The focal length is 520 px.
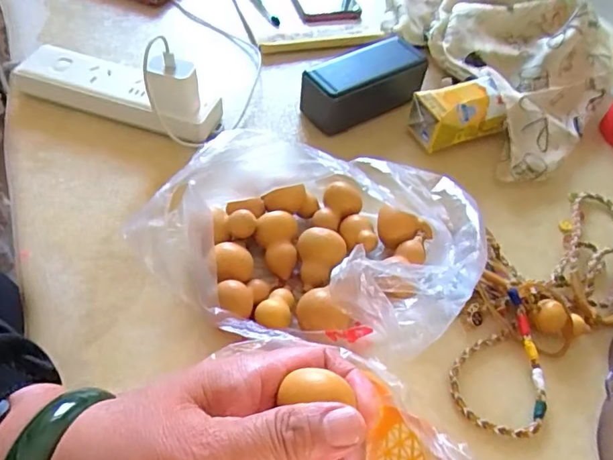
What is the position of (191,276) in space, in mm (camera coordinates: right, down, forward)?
(-77, 31, 352)

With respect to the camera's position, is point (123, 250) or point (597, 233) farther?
point (597, 233)

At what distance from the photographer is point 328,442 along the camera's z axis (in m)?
0.191

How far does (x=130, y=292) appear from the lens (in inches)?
15.64

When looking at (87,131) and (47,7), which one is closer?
(87,131)

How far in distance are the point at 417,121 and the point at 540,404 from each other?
0.932 ft

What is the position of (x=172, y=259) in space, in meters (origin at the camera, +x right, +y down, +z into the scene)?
(-0.089, 0.020, 0.346)

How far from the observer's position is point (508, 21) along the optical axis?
0.608m

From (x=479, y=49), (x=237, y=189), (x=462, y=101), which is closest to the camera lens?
(x=237, y=189)

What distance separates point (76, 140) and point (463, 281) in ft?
1.256

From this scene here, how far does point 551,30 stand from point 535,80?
0.080 meters

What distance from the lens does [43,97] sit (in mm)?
514

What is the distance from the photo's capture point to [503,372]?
0.379 metres

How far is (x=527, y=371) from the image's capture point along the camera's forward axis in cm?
37.8

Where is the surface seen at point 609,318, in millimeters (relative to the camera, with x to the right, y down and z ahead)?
(238, 70, 409)

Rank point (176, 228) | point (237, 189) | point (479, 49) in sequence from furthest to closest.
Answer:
point (479, 49) → point (237, 189) → point (176, 228)

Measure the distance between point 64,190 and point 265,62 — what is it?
0.270 metres

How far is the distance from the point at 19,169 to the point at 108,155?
75mm

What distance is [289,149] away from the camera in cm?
35.8

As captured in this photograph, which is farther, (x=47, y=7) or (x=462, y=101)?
(x=47, y=7)

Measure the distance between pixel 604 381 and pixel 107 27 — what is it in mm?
617

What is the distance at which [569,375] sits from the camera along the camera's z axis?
1.264ft

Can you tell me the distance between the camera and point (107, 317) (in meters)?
0.384
